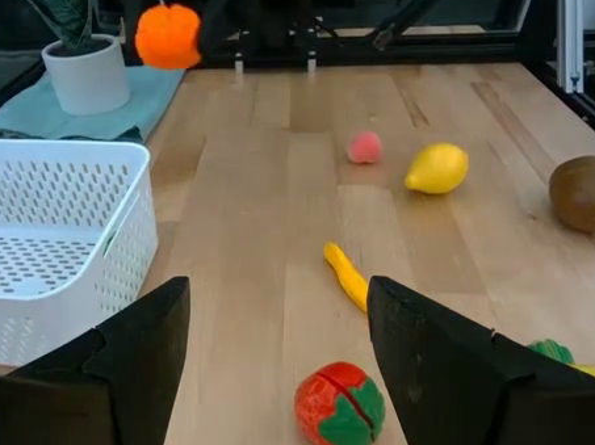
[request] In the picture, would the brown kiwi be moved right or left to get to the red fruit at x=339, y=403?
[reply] Left.
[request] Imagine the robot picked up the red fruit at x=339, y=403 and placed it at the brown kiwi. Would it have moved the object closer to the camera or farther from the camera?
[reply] Farther.
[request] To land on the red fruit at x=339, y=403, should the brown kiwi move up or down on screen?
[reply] Down.
